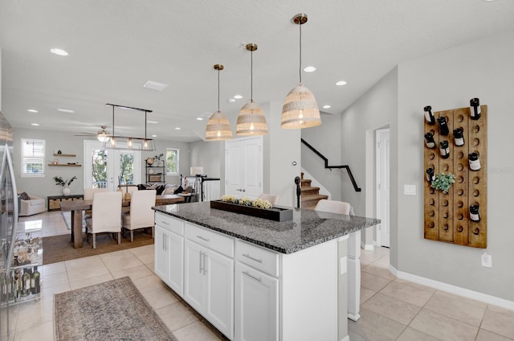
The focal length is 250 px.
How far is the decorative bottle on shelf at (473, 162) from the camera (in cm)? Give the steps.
Endpoints: (472, 152), (475, 171)
Physical size ≈ 19.0 cm
Apparent size = sqrt((475 - 472)^2 + (171 - 152)^2) = 19 px
Distance from the camera = focal length * physical size / apparent size = 250 * 19.0 / 19 = 250.0 cm
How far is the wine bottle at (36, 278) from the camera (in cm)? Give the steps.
Endpoints: (36, 266), (35, 294)
Physical size ≈ 28.5 cm
Apparent size = sqrt((36 - 35)^2 + (294 - 266)^2) = 28 px
Distance from the camera = focal length * physical size / apparent size = 250 * 28.5 / 28 = 254.5 cm
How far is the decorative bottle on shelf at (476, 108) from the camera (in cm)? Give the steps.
Endpoints: (475, 97), (475, 119)
Physical size ≈ 21.9 cm
Apparent size = 119 - 97 = 22 px
Distance from the camera = focal length * physical size / apparent size = 250 * 21.9 / 22 = 248.9 cm
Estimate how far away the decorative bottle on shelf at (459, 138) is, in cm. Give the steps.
Endpoints: (457, 127), (459, 146)
Physical size ≈ 19.5 cm
Apparent size = sqrt((459 - 457)^2 + (146 - 127)^2) = 19 px
Distance from the camera = focal length * physical size / apparent size = 250 * 19.5 / 19 = 256.6 cm
